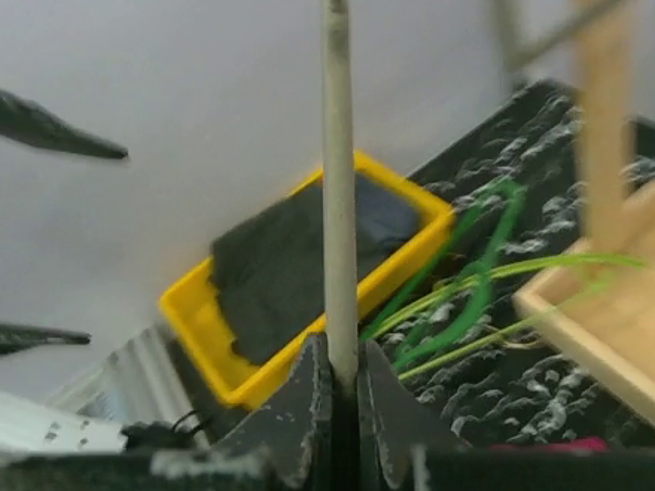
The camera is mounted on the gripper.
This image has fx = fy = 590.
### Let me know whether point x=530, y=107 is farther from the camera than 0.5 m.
Yes

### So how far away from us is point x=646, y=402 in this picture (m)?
0.533

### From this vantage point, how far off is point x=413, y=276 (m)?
0.771

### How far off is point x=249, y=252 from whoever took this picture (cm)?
85.6

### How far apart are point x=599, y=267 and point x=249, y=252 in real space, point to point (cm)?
47.1

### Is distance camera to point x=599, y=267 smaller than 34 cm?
No

